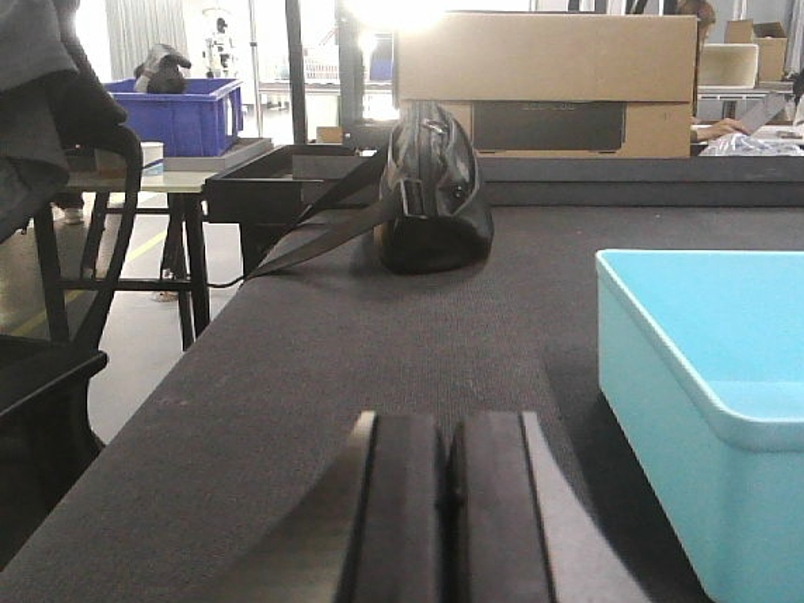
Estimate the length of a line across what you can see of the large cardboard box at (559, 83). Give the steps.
Actual size ≈ 47.5 cm
Opposite edges: (395, 81), (693, 86)
Apparent size = √((693 - 395)² + (86 - 81)²) = 298 px
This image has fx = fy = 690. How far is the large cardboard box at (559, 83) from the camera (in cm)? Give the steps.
Distance = focal length · actual size / apparent size = 690 · 47.5 / 298 = 110.0 cm
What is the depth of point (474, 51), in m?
1.096
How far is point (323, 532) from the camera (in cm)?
8.3
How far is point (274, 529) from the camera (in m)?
0.085
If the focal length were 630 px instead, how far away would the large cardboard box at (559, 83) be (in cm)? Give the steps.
Distance = focal length · actual size / apparent size = 630 · 47.5 / 298 = 100.4 cm
